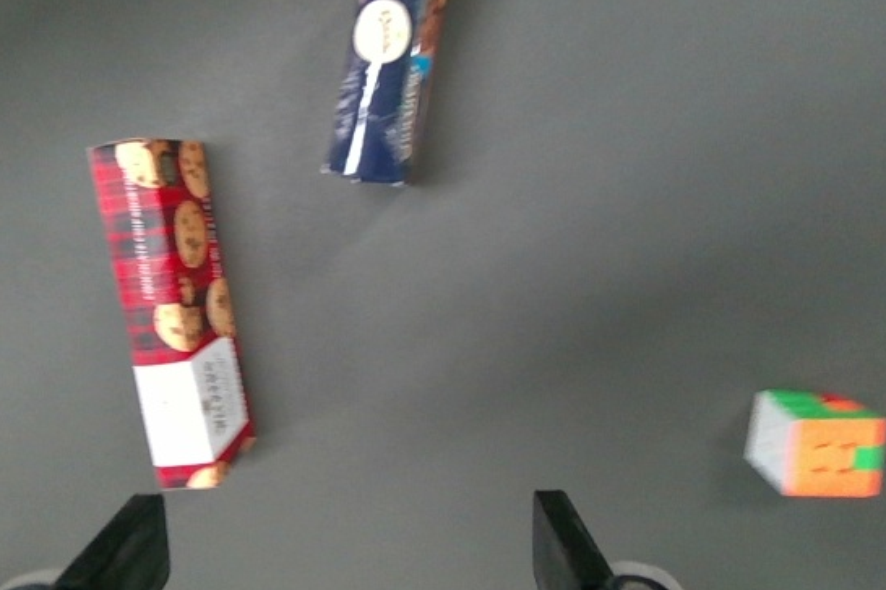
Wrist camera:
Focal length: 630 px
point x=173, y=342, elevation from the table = 73 millimetres
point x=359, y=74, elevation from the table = 114 millimetres
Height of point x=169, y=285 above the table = 73 millimetres
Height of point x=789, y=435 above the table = 78 millimetres
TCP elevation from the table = 321 millimetres
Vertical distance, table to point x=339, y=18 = 0 millimetres
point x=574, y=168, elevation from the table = 0 millimetres
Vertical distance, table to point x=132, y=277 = 73 millimetres
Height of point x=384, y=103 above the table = 114 millimetres
